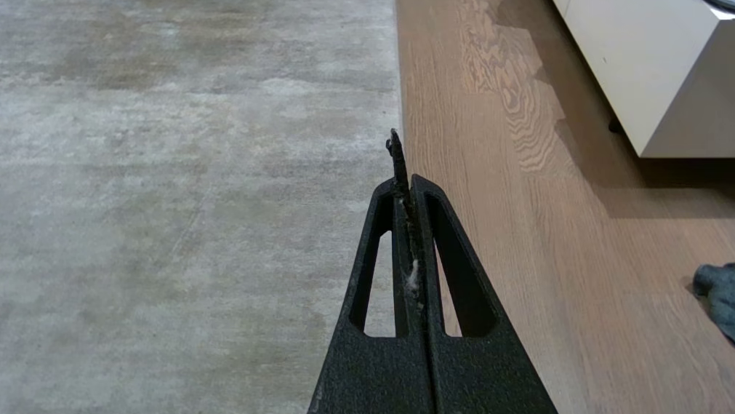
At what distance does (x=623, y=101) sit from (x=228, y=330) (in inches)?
36.45

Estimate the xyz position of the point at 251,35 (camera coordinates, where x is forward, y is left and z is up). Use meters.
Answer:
(1.459, 0.358, 0.528)

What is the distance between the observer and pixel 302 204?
100.4cm

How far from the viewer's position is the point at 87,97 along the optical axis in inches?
49.16

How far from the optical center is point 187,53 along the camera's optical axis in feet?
4.555

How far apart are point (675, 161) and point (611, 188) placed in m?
0.200

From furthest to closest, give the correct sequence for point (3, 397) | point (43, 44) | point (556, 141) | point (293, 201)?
point (43, 44), point (556, 141), point (293, 201), point (3, 397)

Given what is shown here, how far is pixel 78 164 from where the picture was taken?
1.084m

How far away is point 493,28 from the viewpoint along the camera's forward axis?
150.5cm

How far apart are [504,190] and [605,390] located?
446 millimetres

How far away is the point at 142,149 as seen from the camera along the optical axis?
1.115 m

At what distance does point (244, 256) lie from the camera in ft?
3.010

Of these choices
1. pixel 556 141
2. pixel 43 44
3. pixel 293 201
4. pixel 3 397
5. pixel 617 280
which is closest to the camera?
pixel 3 397

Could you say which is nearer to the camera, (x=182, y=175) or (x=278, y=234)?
(x=278, y=234)

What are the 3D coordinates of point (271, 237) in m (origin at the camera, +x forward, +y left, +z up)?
(0.949, 0.193, -0.062)

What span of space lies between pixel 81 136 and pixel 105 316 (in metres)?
0.534

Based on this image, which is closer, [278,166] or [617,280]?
[617,280]

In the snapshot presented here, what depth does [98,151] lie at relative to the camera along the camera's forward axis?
1.110 meters

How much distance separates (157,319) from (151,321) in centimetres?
1.0

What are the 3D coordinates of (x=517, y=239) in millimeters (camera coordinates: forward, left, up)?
(948, -302, -67)

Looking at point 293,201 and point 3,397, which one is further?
point 293,201

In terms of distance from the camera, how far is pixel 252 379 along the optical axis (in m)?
0.759

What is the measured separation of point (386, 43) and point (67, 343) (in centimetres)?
112.3
